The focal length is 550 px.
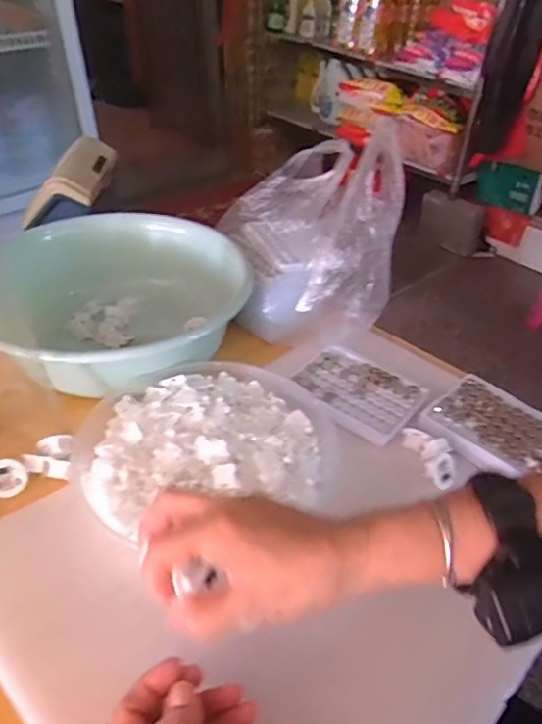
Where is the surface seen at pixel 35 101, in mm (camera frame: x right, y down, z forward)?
(-801, -881, 2007)

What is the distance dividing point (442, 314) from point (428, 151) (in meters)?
0.792

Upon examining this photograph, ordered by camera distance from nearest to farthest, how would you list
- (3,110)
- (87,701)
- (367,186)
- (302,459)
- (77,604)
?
(87,701), (77,604), (302,459), (367,186), (3,110)

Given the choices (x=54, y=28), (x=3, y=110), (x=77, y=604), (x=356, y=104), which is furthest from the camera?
(x=356, y=104)

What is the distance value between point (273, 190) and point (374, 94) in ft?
6.540

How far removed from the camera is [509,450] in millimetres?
506

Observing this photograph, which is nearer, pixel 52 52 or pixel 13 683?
pixel 13 683

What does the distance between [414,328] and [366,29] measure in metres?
1.302

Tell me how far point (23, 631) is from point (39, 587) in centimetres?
3.1

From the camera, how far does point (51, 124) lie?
2.081 m

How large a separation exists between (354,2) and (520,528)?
8.590 ft

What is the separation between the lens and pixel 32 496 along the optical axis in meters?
0.510

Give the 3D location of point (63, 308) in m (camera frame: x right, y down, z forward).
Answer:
(-0.250, -0.062, 0.685)

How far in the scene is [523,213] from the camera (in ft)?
7.620

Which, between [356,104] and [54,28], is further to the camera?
[356,104]

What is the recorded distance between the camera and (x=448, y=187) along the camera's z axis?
2446 millimetres

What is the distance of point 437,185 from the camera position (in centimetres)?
246.1

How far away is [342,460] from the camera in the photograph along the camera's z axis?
51.1 cm

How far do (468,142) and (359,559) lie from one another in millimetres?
2275

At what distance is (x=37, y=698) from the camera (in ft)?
1.120

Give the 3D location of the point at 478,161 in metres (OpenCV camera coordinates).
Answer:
(0.847, -0.805, 2.300)

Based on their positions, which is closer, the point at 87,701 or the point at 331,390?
the point at 87,701

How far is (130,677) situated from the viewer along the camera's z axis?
35.7 centimetres
